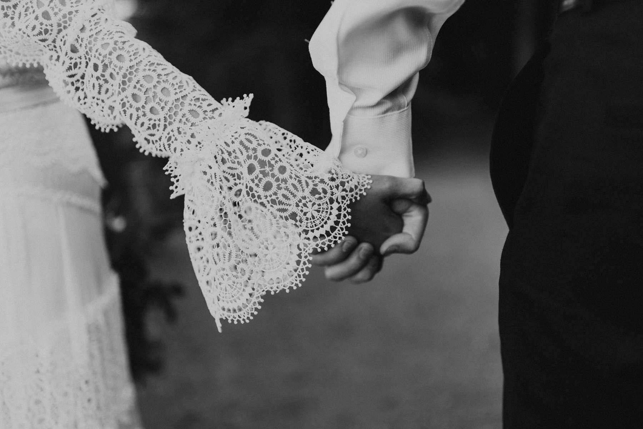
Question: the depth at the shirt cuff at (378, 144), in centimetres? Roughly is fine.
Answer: The shirt cuff at (378, 144) sits about 109 centimetres away.

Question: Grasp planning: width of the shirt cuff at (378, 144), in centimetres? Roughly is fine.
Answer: That'd be about 7 centimetres.

